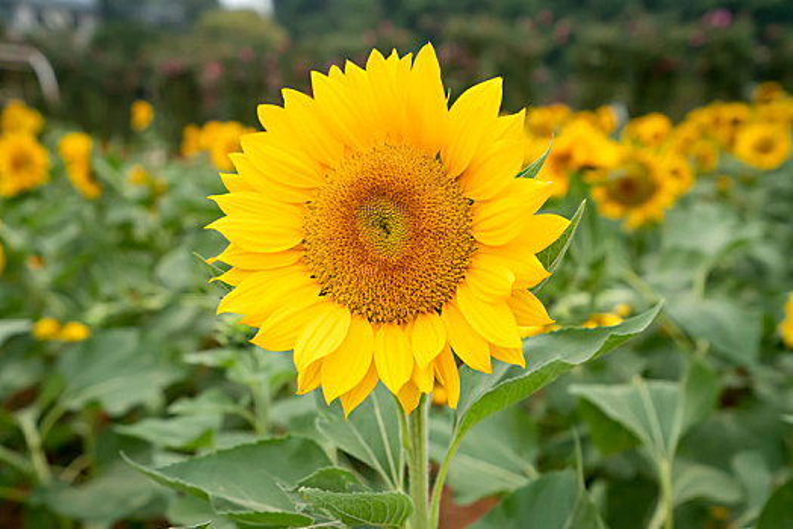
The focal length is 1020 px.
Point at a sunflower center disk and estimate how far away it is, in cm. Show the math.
Position in the image: (389, 235)
Opposite edges: (388, 322), (391, 145)
Apparent size = sqrt((391 - 388)^2 + (322 - 145)^2) = 177 px
Physical size: about 8.4 cm
Depth = focal length * physical size / apparent size = 1020 * 8.4 / 177 = 48.4 cm
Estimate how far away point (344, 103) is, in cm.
47.3
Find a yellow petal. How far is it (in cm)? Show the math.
Position in the image: (469, 123)
Opposite edges: (450, 176), (491, 79)
Apparent size = sqrt((491 - 450)^2 + (176 - 79)^2) = 105 px
Physical size: about 4.7 cm
Depth = focal length * physical size / apparent size = 1020 * 4.7 / 105 = 45.7 cm
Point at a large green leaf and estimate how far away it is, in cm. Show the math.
Position in the image: (537, 368)
Opposite edges: (457, 408), (660, 306)
Apparent size = sqrt((660 - 457)^2 + (408 - 306)^2) = 227 px
Physical size: about 10.4 cm
Depth = focal length * physical size / apparent size = 1020 * 10.4 / 227 = 46.7 cm
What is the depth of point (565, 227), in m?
0.439
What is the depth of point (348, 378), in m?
0.455
